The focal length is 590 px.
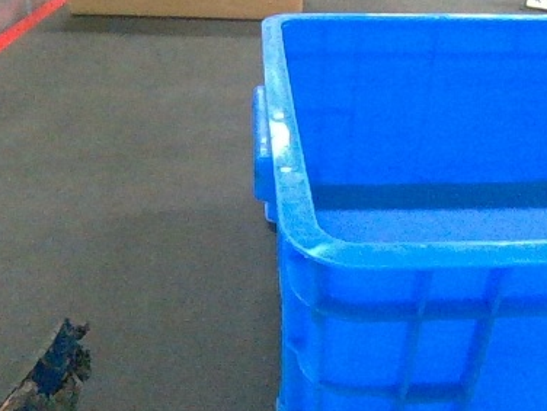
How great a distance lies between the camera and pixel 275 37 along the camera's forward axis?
428mm

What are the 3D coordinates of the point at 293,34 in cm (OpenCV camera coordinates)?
(1.6, -14.0, 48.1)

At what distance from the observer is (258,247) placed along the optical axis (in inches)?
19.64

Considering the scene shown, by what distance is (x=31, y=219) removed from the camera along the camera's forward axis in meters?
0.534

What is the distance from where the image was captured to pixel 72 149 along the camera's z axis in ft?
2.173

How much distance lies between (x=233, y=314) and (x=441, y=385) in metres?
0.203

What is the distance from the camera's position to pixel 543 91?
51.8 cm

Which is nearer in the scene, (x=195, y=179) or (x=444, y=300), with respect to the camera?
(x=444, y=300)

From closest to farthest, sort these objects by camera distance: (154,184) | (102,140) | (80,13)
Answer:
(154,184), (102,140), (80,13)

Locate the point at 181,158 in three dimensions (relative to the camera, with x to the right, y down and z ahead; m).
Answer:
(-0.100, -0.052, 0.646)

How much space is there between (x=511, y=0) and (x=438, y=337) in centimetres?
136.4

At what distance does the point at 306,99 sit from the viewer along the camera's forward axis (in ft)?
1.682

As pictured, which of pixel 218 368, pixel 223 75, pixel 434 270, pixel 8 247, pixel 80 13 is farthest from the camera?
pixel 80 13

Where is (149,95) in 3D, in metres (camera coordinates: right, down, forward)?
(-0.169, -0.150, 0.805)

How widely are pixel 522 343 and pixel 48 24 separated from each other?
1.092 meters

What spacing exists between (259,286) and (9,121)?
44.7cm

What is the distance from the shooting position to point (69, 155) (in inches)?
25.63

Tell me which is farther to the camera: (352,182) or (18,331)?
(352,182)

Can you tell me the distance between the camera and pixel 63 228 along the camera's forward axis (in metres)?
0.522

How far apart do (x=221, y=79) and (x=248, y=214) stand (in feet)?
1.231

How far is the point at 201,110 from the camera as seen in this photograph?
0.766 m
